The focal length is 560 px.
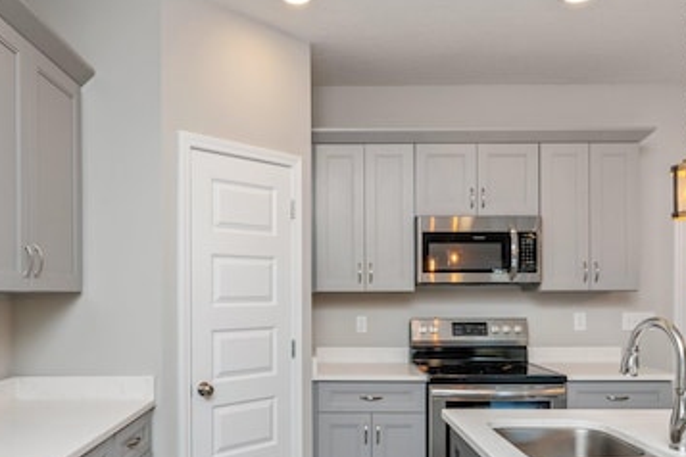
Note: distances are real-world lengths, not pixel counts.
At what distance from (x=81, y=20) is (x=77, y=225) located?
928mm

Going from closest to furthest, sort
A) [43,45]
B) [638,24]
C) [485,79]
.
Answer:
[43,45]
[638,24]
[485,79]

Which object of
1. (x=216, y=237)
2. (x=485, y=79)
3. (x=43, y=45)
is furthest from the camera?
(x=485, y=79)

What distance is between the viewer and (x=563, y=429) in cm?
189

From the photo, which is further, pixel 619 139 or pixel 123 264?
pixel 619 139

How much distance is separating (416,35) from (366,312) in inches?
66.5

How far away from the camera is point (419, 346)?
141 inches

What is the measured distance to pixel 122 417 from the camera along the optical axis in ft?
6.50

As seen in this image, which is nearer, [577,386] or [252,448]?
[252,448]

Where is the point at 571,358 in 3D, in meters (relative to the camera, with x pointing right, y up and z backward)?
(1.50, -0.87, -3.70)

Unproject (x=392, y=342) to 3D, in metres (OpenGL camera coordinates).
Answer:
(0.32, -0.77, -3.66)

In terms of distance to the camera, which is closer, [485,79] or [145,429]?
[145,429]

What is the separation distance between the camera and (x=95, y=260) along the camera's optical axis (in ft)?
7.84

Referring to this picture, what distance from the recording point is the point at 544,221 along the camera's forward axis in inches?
139

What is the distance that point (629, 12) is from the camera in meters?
2.95

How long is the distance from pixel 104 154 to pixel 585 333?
3120 mm

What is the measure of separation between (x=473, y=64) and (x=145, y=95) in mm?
2013

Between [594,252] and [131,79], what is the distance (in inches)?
111

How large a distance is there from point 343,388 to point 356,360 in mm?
588

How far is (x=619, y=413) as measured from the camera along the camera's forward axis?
2061 mm

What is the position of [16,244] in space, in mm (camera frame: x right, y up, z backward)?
(-1127, -59, -1865)

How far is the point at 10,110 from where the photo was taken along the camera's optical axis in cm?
187

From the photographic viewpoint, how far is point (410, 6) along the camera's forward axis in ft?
9.22
